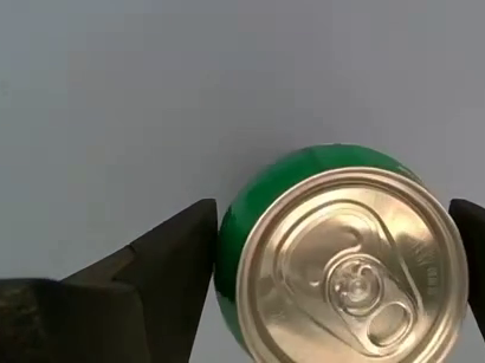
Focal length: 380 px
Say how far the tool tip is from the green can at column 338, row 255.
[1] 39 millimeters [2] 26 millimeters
[2]
